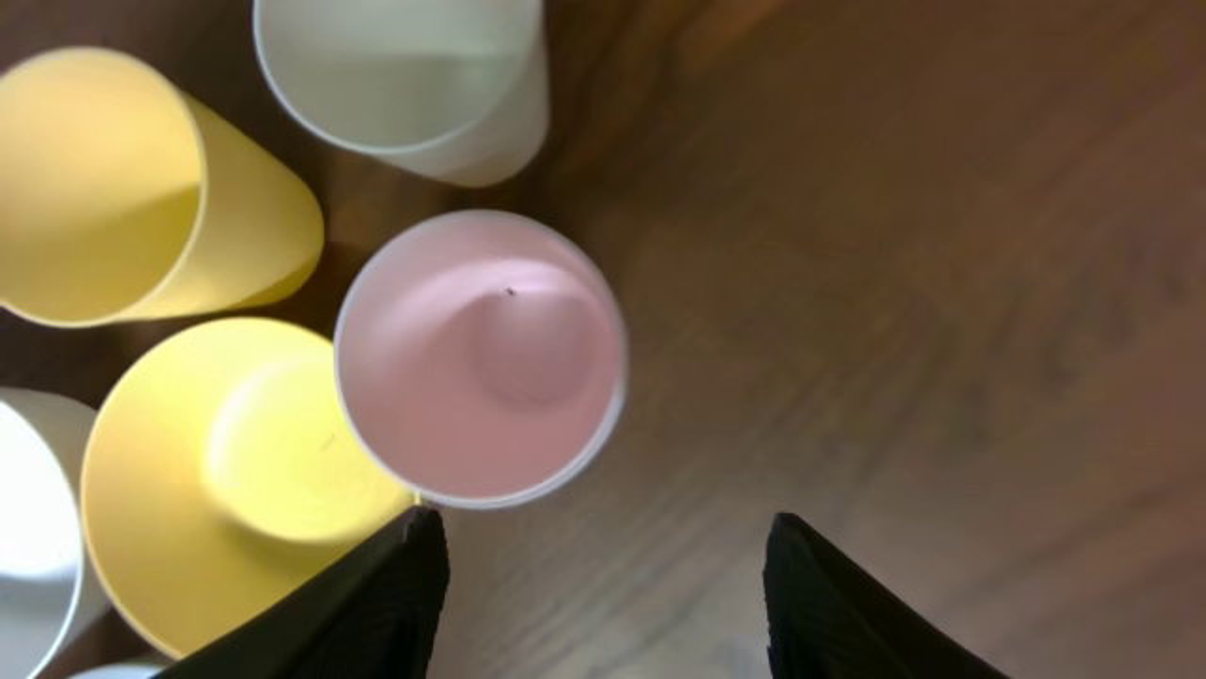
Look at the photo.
How much jaw opening does the pink cup require (metres)?
about 0.076 m
How far does the camera sit from the yellow bowl (metres)?
about 0.248 m
